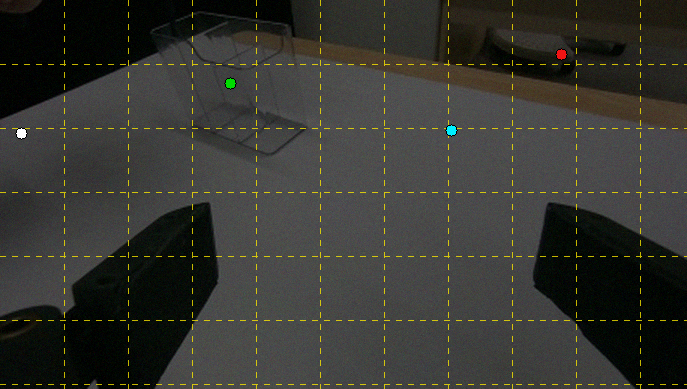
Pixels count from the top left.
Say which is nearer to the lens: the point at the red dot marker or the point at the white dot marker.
the point at the white dot marker
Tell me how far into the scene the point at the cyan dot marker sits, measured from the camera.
approximately 13.3 inches
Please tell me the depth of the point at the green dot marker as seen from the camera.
approximately 11.6 inches
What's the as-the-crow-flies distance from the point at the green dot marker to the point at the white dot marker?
approximately 12.0 inches
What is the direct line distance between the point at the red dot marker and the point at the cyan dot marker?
approximately 61.9 inches
